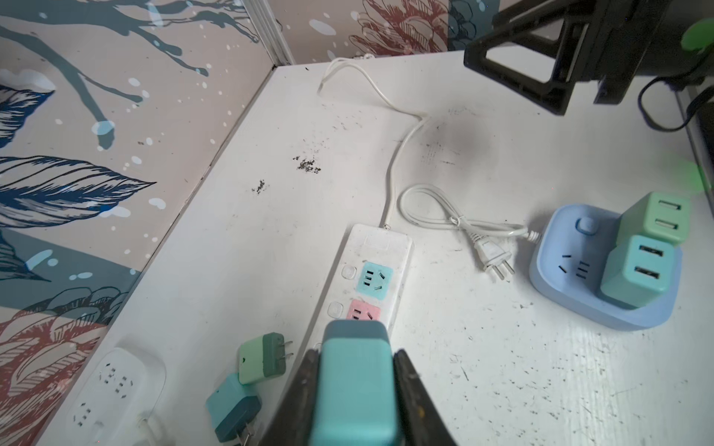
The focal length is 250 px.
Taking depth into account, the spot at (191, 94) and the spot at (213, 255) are 0.320 meters apart.
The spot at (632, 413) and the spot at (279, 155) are 0.523 meters apart.
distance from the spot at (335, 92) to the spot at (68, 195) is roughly 0.458 meters
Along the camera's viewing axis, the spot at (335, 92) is 0.517 meters out.
